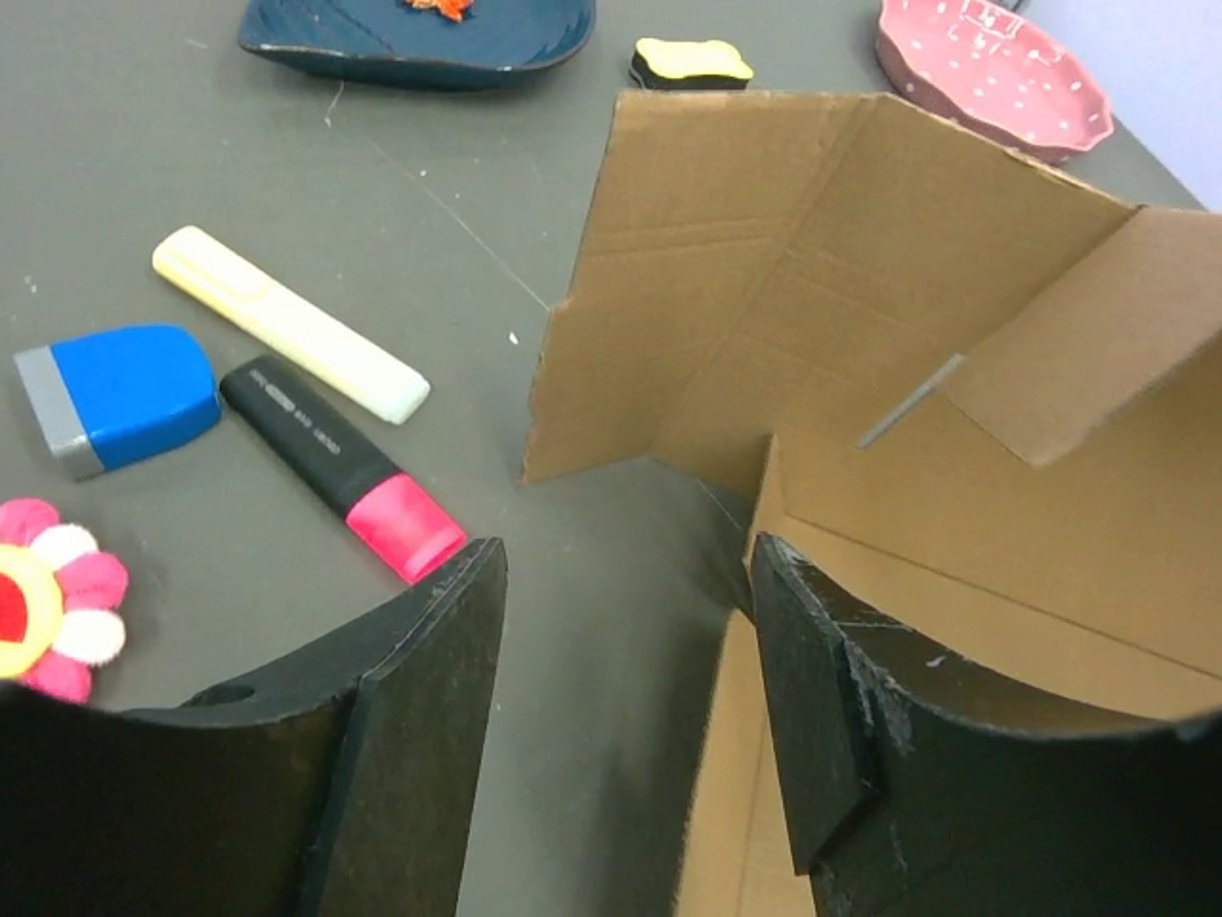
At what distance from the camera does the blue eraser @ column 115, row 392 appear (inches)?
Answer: about 9.6 inches
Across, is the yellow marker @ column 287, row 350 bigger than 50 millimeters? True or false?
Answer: false
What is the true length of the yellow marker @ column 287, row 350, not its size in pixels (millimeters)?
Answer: about 117 millimeters
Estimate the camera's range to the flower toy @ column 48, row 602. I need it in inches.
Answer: about 8.2 inches
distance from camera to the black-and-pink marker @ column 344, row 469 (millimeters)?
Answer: about 258 millimeters
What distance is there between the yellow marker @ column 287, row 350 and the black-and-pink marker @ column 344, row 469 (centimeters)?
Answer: about 6.1 centimeters
